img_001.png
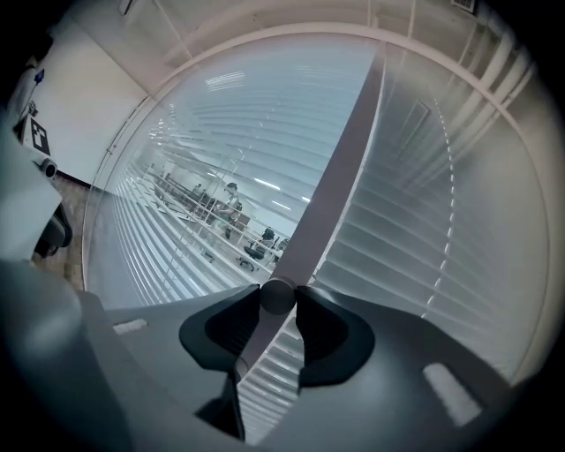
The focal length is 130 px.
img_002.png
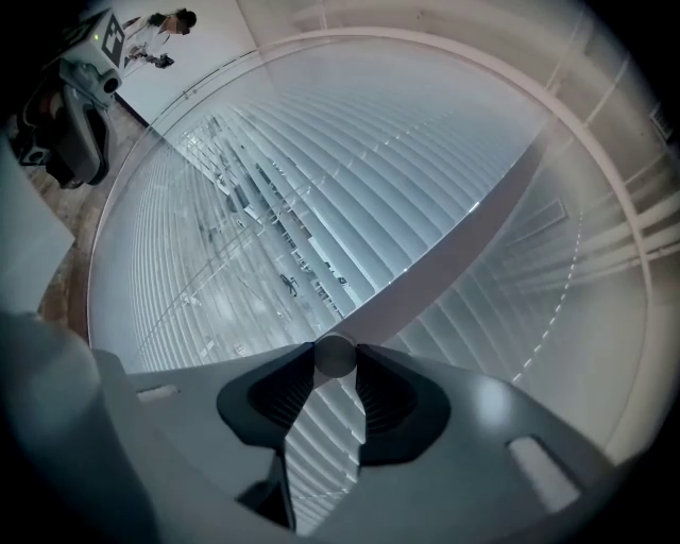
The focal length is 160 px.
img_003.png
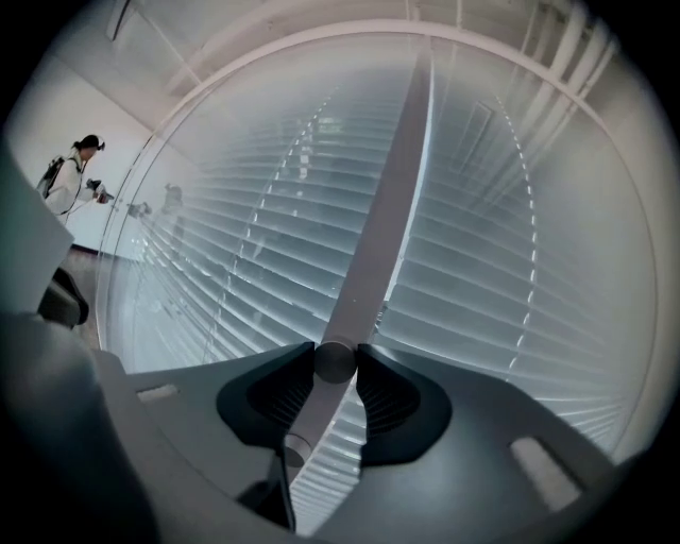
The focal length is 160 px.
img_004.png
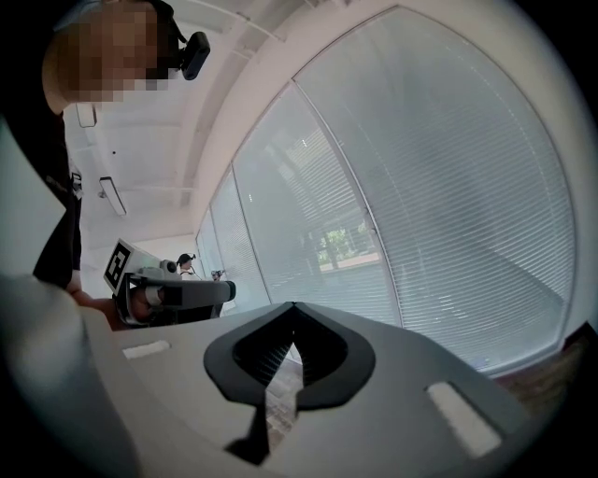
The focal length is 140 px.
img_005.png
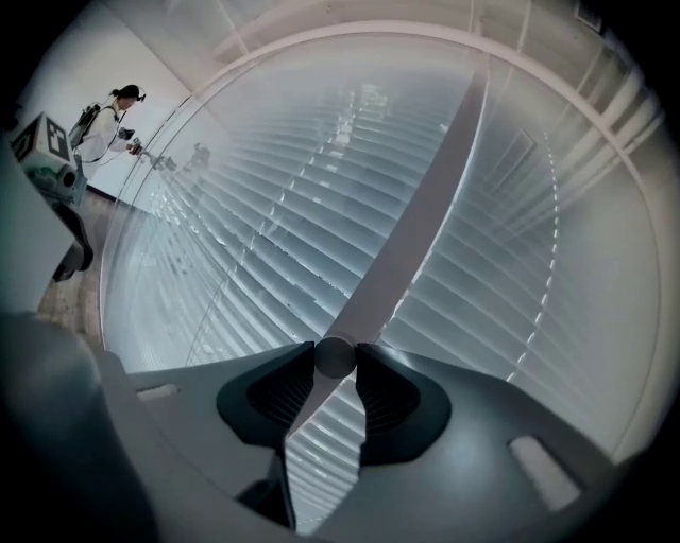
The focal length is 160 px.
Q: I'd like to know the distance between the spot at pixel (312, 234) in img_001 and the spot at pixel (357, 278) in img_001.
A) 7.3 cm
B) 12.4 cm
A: A
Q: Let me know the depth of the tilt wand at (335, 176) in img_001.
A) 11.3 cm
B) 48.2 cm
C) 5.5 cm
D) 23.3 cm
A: A
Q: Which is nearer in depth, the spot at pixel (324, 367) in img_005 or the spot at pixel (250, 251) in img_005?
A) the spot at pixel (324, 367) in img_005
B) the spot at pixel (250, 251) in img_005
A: A
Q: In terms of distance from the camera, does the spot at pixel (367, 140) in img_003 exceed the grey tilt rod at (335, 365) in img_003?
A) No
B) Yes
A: B
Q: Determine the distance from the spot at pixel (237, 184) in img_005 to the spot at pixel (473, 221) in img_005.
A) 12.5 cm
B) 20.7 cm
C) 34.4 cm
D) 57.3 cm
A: C
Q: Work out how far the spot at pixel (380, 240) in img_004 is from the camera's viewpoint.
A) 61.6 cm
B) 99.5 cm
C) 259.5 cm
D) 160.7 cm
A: A
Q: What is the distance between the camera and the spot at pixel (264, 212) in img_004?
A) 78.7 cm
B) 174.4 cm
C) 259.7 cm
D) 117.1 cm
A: D
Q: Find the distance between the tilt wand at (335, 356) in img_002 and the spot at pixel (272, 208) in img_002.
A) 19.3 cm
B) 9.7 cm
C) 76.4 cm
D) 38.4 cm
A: A
